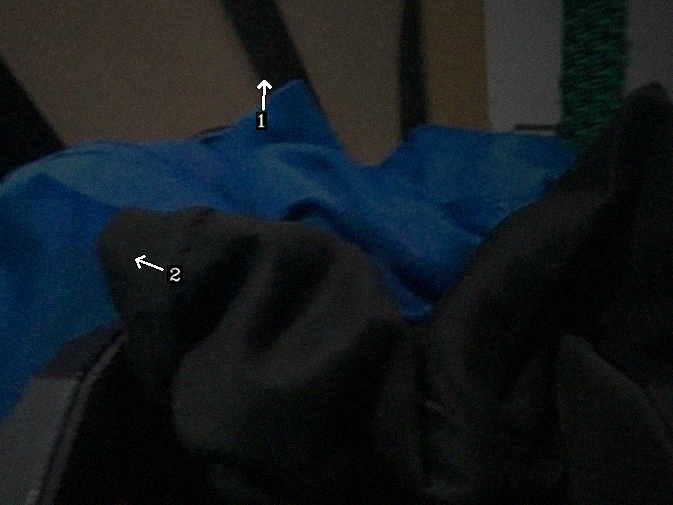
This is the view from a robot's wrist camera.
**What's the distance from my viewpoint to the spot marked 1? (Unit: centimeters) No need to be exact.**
about 79 centimetres

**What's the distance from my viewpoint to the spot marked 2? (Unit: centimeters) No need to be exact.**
about 9 centimetres

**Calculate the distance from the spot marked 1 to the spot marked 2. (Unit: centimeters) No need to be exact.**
about 73 centimetres

